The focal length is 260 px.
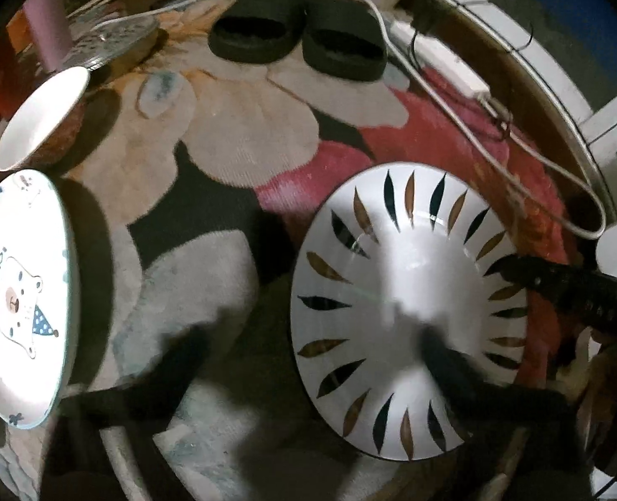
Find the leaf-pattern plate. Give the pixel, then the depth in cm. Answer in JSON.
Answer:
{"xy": [407, 310], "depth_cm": 16.2}

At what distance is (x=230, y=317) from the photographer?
140 mm

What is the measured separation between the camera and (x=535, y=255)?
21.9 cm

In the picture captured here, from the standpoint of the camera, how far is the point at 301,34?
0.722 feet

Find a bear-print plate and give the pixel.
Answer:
[19,302]

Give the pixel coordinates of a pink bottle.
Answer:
(49,34)

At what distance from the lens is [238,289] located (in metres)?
0.146

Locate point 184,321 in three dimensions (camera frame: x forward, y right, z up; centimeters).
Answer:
(13.3, -7.2, -4.1)

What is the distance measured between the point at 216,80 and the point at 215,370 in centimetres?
23.5

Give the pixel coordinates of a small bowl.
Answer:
(40, 117)

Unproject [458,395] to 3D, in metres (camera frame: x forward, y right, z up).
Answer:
(0.066, 0.051, -0.049)

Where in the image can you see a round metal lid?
[115,43]

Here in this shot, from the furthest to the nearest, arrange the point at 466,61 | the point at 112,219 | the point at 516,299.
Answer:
the point at 466,61 > the point at 516,299 > the point at 112,219

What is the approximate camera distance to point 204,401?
0.121 metres

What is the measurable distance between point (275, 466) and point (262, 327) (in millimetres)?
92

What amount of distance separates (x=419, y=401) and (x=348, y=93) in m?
0.269

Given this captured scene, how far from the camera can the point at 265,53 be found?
198 mm

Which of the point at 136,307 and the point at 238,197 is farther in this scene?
the point at 238,197

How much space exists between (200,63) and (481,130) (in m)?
0.354

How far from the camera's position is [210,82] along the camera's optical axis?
0.616 feet

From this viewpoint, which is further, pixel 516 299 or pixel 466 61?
pixel 466 61

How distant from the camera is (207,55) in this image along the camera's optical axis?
0.654ft
